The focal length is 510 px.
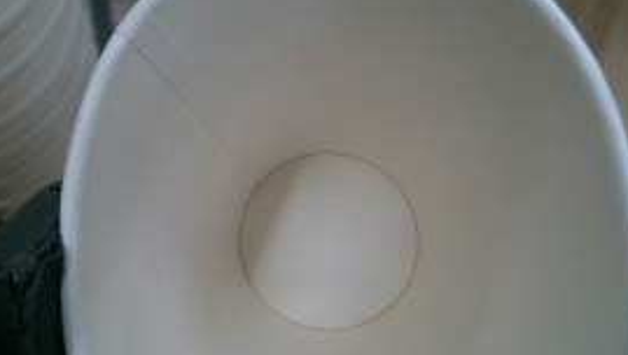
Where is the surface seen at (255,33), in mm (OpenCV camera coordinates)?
(-11, -26, 92)

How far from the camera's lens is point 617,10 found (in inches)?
13.62

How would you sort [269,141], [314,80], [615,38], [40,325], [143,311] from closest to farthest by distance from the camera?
[40,325] → [143,311] → [314,80] → [269,141] → [615,38]

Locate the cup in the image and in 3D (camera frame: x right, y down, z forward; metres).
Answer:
[349,220], at (0.009, 0.012, 0.144)

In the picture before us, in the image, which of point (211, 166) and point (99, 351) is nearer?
point (99, 351)

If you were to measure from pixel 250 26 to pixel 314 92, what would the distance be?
25 millimetres

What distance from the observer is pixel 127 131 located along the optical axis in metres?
0.080

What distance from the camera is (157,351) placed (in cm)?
8.6

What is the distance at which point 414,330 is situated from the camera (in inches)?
4.54

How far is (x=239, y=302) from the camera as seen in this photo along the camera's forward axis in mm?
129

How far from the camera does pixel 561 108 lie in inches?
3.14

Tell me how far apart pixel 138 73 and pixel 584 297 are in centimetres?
7.5

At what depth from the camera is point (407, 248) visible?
13.8 cm

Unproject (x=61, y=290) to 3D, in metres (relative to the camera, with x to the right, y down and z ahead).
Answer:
(-0.036, 0.016, 0.069)

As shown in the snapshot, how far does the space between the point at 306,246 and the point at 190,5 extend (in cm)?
8.2

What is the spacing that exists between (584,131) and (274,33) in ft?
0.173

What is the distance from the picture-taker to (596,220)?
7.7cm

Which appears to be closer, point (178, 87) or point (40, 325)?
point (40, 325)
